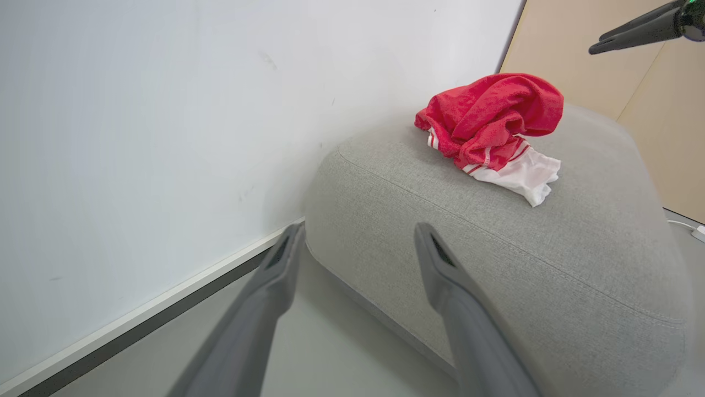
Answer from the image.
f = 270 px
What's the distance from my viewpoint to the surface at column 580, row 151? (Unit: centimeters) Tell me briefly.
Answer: Somewhere near 47.7 cm.
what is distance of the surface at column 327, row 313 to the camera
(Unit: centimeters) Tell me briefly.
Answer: It's roughly 56.6 cm from the lens.
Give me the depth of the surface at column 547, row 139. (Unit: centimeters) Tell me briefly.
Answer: Around 49.7 cm.
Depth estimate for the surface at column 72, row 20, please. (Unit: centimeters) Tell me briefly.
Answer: I'd say 24.0 cm.
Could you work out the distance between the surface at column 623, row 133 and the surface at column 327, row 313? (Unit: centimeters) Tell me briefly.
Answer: The distance is about 84.6 cm.
